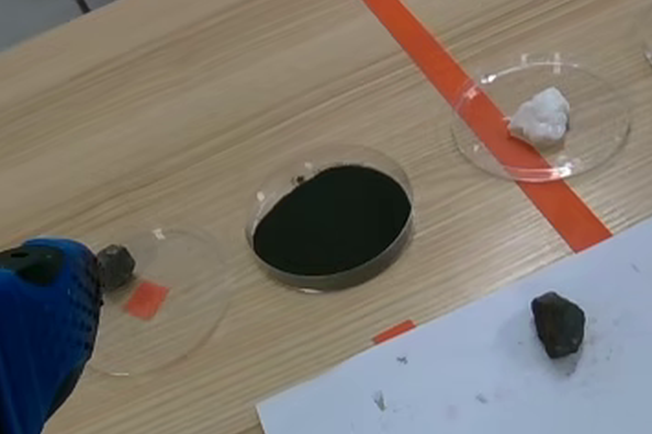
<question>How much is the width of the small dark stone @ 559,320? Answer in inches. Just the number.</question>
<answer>0.8</answer>
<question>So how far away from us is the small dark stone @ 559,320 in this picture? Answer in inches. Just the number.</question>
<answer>11.7</answer>
